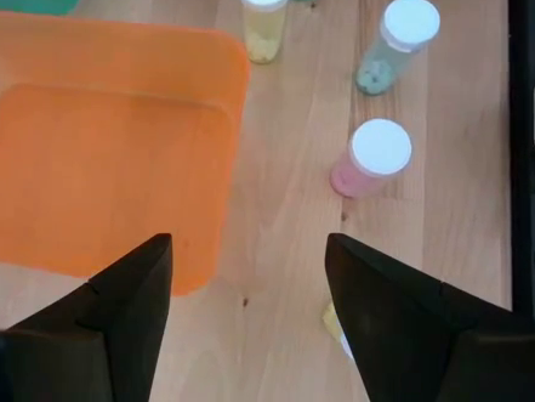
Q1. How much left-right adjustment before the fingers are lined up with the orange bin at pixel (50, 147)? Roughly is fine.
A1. left by 12 cm

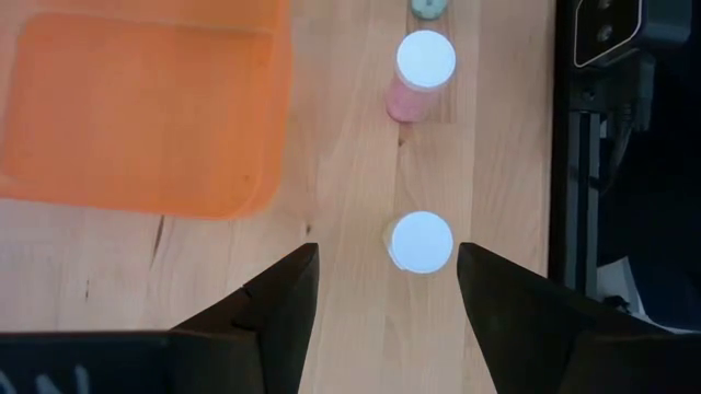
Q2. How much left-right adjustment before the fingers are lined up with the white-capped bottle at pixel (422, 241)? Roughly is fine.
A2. right by 2 cm

